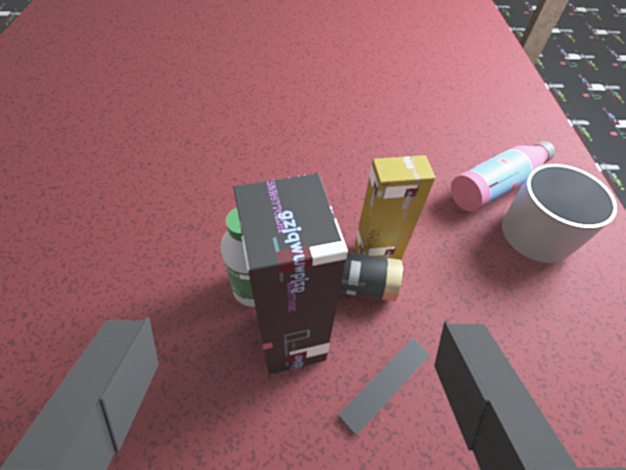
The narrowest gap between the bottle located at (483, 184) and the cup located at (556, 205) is 1.4 centimeters.
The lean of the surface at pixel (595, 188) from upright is 1°.
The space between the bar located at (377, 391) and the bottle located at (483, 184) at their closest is 19.8 centimeters.
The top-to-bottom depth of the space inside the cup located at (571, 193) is 6.9 centimeters.
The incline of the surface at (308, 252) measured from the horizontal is 1°.
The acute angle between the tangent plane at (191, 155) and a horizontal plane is 0°.
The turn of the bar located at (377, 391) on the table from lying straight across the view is 43°.
